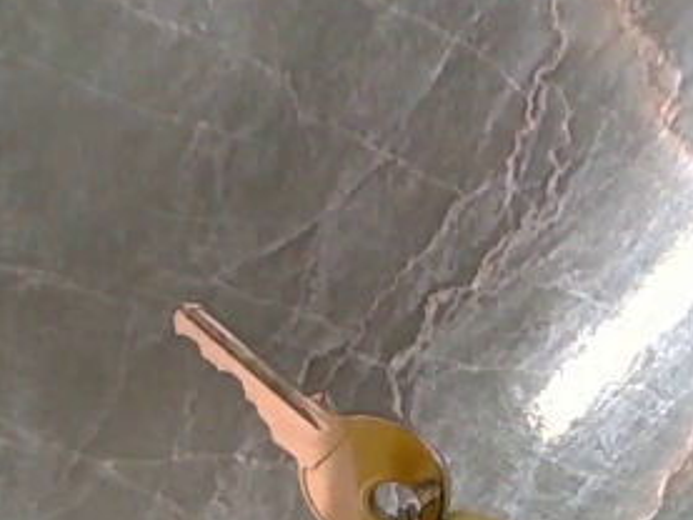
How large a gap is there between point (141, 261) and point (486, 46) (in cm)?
4.6

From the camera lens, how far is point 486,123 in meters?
0.106

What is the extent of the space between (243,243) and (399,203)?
0.060ft

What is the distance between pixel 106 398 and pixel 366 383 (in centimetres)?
3.2

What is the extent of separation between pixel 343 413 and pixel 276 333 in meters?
0.013

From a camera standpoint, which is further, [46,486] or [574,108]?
[46,486]

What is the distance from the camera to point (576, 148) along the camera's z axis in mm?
106

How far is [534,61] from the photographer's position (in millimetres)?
103

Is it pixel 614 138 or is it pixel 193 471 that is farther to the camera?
pixel 193 471

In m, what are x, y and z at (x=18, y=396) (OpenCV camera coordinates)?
(-0.040, 0.017, 0.124)

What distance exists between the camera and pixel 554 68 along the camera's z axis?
4.06 inches

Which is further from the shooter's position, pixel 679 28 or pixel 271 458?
pixel 271 458

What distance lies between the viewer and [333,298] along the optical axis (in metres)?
0.115

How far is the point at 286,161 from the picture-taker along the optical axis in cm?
11.0

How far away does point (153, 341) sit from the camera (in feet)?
0.391

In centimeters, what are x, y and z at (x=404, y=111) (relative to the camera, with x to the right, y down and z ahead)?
(0.6, -1.6, 10.6)

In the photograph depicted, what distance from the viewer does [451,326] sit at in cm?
11.5

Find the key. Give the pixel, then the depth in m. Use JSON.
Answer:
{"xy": [296, 421], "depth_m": 0.120}
